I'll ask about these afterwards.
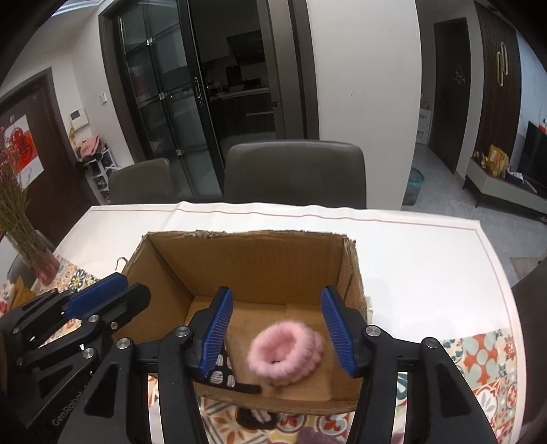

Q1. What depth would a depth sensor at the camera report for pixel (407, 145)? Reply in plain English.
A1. It's 3.3 feet away.

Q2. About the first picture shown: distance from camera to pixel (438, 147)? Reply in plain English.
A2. I'd estimate 7.1 feet.

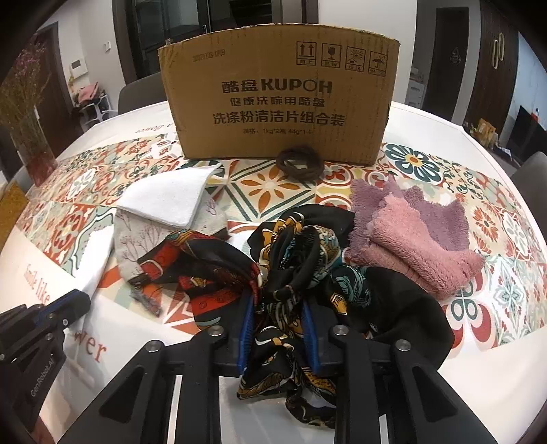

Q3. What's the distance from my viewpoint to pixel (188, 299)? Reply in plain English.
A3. About 0.4 feet.

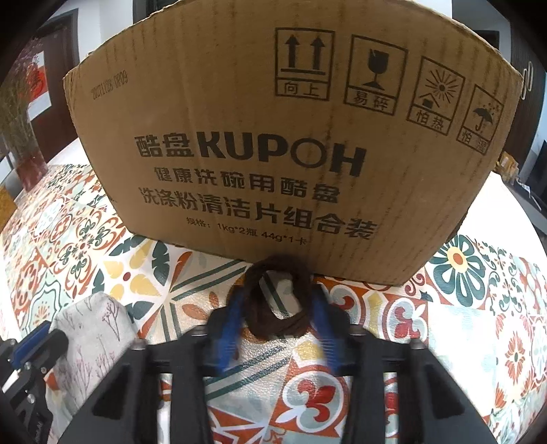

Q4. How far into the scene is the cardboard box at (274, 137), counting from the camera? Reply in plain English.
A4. Somewhere near 0.2 feet.

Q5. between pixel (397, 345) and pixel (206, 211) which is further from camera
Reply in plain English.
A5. Pixel (206, 211) is farther.

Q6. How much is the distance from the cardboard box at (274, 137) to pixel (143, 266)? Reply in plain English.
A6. I get 0.5 feet.

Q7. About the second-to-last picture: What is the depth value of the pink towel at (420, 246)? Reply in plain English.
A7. Around 0.4 feet.

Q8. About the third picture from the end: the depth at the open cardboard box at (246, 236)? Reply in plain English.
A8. It's roughly 0.7 feet from the lens.

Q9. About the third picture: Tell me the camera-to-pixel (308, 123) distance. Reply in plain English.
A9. It's roughly 0.2 feet from the lens.

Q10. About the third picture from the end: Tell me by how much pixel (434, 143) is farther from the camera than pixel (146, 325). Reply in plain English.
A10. Pixel (434, 143) is farther by 6.7 feet.

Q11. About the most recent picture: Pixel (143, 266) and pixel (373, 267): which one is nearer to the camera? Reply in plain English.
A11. Pixel (373, 267) is closer.

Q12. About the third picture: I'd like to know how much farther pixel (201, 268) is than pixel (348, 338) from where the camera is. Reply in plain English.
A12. My estimate is 0.2 feet.

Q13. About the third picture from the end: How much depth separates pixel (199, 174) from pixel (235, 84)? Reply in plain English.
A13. Roughly 3.7 feet.

